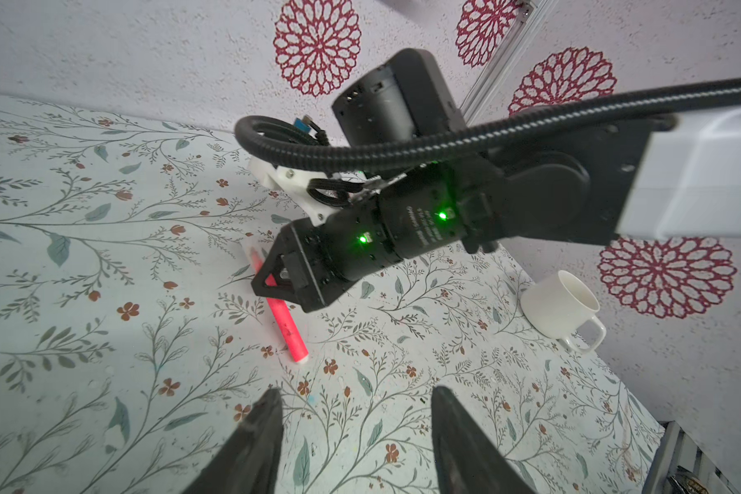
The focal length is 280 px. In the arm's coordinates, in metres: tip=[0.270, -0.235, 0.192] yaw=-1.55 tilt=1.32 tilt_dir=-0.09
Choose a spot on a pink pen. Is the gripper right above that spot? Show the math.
Pink pen: at (283, 315)
Going straight down, the gripper lands: below the image
Error right in the image ≈ -0.013 m
Error up in the image ≈ 0.127 m
Image right, in the arm's axes = (cos(yaw), sin(yaw)) = (cos(-1.55), sin(-1.55)) = (0.021, -1.000)
Image up, in the arm's axes = (-sin(yaw), cos(yaw)) = (1.000, 0.021)
Move = error right × image right + error up × image up = -0.013 × (0.021, -1.000) + 0.127 × (1.000, 0.021) = (0.127, 0.016) m
New position = tip + move = (0.270, -0.235) + (0.127, 0.016) = (0.397, -0.219) m
Length of the move = √(0.127² + 0.016²) = 0.128 m
Lined up (within 0.02 m)? 0.128 ≥ 0.02, so no
